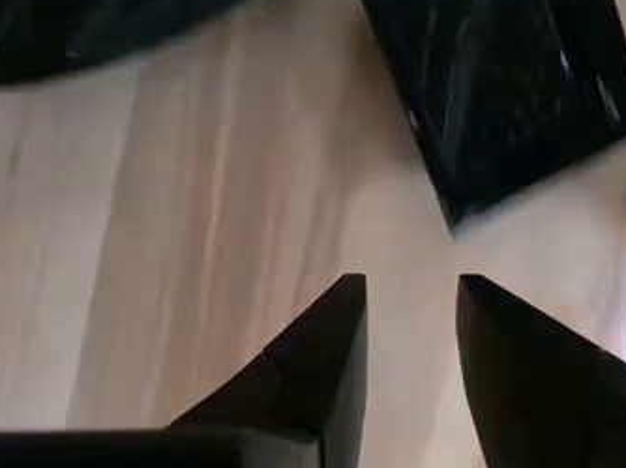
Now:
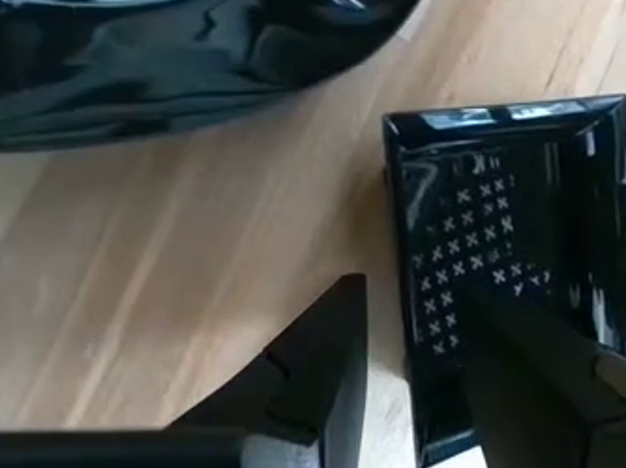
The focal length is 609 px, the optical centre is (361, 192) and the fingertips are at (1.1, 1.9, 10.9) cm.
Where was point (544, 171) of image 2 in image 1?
out of view
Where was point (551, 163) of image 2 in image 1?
out of view
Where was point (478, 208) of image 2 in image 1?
[479, 33]
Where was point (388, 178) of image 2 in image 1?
[375, 33]
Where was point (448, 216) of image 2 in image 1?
[452, 50]
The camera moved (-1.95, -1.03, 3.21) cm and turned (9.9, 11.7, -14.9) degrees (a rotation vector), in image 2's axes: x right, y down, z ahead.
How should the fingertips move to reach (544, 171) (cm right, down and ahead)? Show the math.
In image 1: out of view, so can't triangulate
Depth by eye ≈ 12.8 cm
Right of the camera = (x - centre x) · depth / focal length = (544 - 361) · 12.8 / 609 = 3.8 cm
Down from the camera = (y - centre y) · depth / focal length = (171 - 192) · 12.8 / 609 = -0.4 cm
From the fingertips = (right, down, depth) - fingertips = (3.8, -0.4, 12.8) - (1.1, 1.9, 10.9) = (2.7, -2.3, 1.9) cm
Would the fingertips close on that exact spot? no
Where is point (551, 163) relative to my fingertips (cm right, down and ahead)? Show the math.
In image 1: out of view, so can't triangulate
Depth by eye ≈ 12.9 cm
Right of the camera = (x - centre x) · depth / focal length = (551 - 361) · 12.9 / 609 = 4.0 cm
Down from the camera = (y - centre y) · depth / focal length = (163 - 192) · 12.9 / 609 = -0.6 cm
From the fingertips = (right, down, depth) - fingertips = (4.0, -0.6, 12.9) - (1.1, 1.9, 10.9) = (2.9, -2.5, 2.0) cm
Would the fingertips close on that exact spot? no
